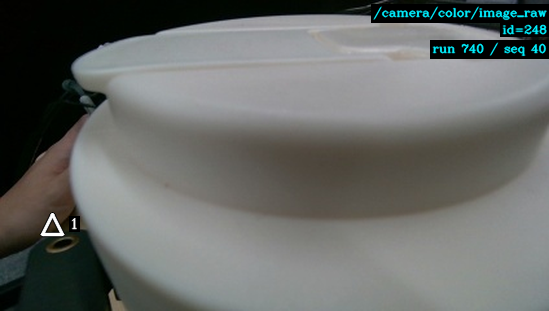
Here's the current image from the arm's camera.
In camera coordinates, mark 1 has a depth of 27.4 centimetres.
